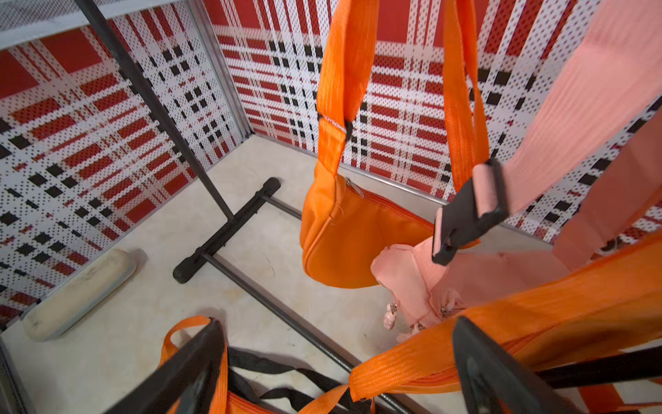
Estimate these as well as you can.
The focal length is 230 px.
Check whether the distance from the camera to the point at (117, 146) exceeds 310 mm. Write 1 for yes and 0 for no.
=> 1
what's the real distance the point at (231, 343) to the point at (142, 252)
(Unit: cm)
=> 32.6 cm
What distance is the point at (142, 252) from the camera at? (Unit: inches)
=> 21.6 in
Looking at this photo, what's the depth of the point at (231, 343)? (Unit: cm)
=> 41.2 cm
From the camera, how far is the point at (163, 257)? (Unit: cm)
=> 53.4 cm
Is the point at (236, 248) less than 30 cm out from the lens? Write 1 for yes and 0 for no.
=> 0
